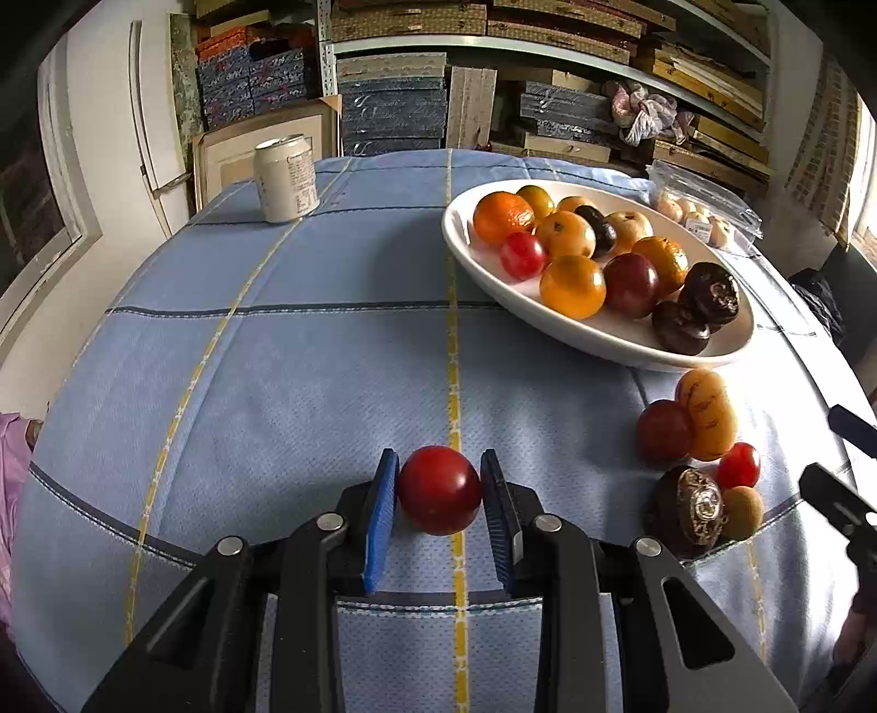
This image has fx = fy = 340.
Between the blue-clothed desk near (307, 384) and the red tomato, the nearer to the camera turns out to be the red tomato.
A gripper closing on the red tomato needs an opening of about 29 mm.
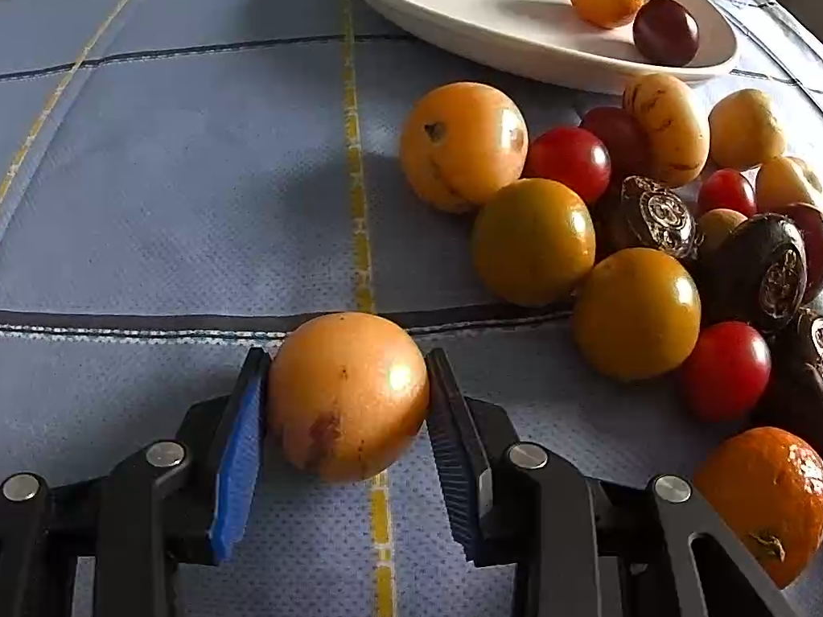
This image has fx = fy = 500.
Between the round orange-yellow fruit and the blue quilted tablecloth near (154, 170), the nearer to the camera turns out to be the round orange-yellow fruit.
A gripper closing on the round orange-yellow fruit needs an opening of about 36 mm.
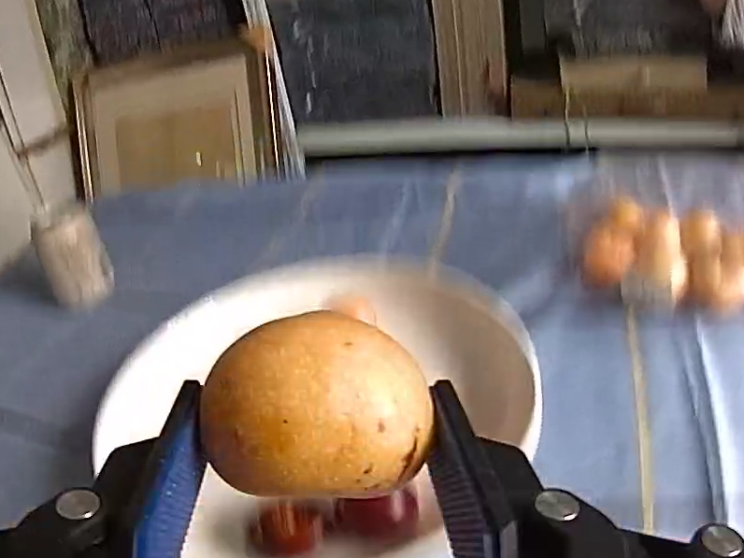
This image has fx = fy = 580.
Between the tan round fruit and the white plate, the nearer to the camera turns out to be the tan round fruit.
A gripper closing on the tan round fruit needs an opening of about 44 mm.
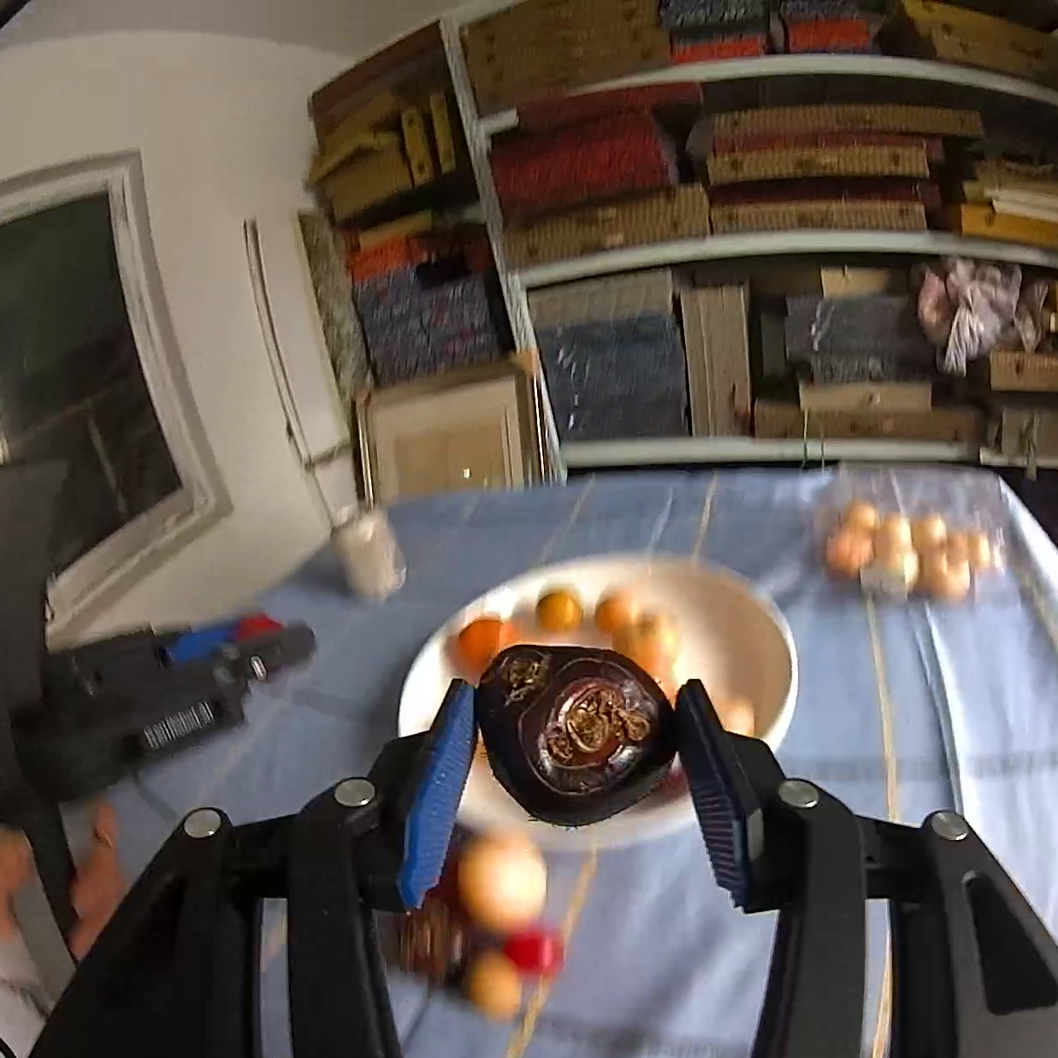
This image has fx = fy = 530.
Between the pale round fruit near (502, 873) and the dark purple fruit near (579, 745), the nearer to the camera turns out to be the dark purple fruit.
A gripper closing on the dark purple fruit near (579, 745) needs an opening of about 43 mm.
